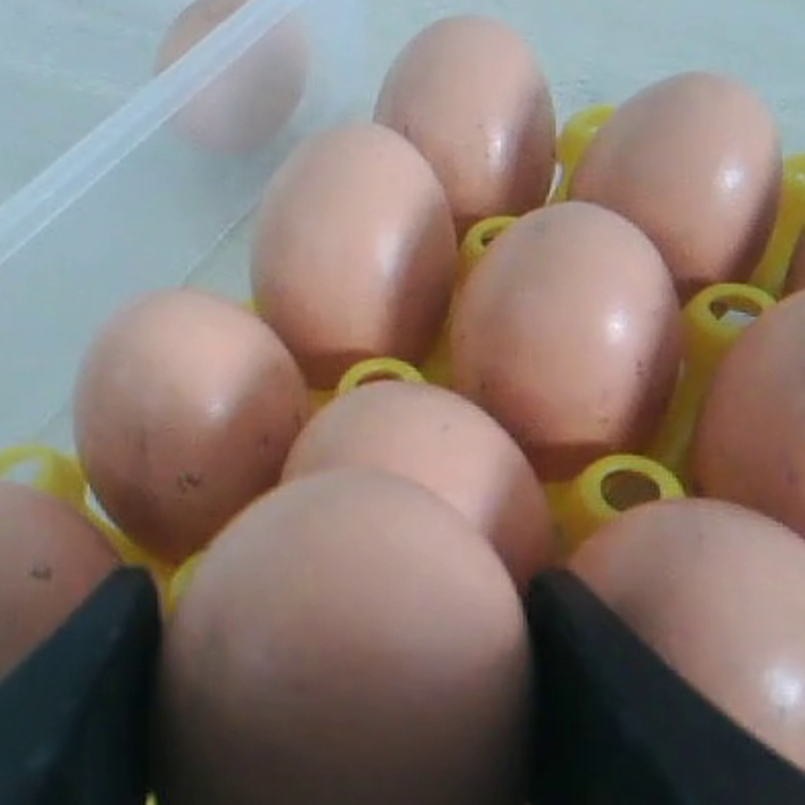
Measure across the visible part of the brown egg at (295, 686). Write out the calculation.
Real size ≈ 3.7 cm
Edge pixels: (158, 686), (530, 686)
Apparent size = 530 − 158 = 372 px
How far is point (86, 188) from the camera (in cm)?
22.4
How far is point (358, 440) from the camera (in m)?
0.14
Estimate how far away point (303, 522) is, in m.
0.10
